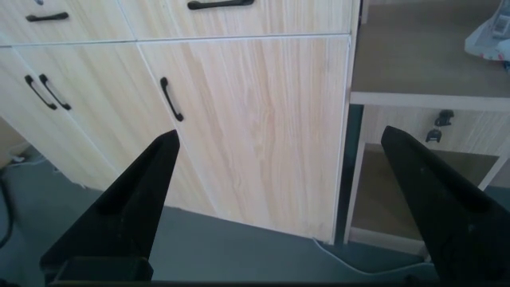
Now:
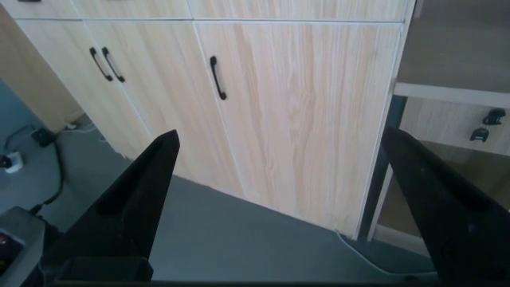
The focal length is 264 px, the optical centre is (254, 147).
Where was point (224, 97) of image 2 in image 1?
[181, 118]
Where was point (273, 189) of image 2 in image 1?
[245, 205]
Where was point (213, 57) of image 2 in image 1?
[164, 78]
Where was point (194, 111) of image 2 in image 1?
[151, 134]
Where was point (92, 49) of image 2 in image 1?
[27, 76]
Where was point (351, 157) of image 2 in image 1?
[317, 167]
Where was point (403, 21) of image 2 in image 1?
[350, 33]
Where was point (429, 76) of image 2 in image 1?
[382, 83]
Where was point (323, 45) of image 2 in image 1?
[275, 59]
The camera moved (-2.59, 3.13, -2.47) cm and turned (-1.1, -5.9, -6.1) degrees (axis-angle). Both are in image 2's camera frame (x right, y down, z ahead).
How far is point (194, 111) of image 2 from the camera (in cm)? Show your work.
Match in image 1: (151, 134)
Lens distortion: small
Corrected for the turn = (151, 134) rotated by (1.1, 5.9, 6.1) degrees = (183, 120)
Shift in x = 183 - 194 = -11 px
Pixels from centre = 183 - 254 = -71 px
Depth = (focal length × move right - pixels from centre × move ahead) / shift = (264 × (-2.59) - (-71) × (-2.47)) / (-11) = (-683.76 - 175.37) / (-11) = -859.13 / (-11) = 78.1 cm
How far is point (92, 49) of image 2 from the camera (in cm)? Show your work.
Match in image 1: (27, 76)
Lens distortion: small
Corrected for the turn = (27, 76) rotated by (1.1, 5.9, 6.1) degrees = (78, 55)
Shift in x = 78 - 92 = -14 px
Pixels from centre = 78 - 254 = -176 px
Depth = (focal length × move right - pixels from centre × move ahead) / shift = (264 × (-2.59) - (-176) × (-2.47)) / (-14) = (-683.76 - 434.72) / (-14) = -1118.48 / (-14) = 79.9 cm
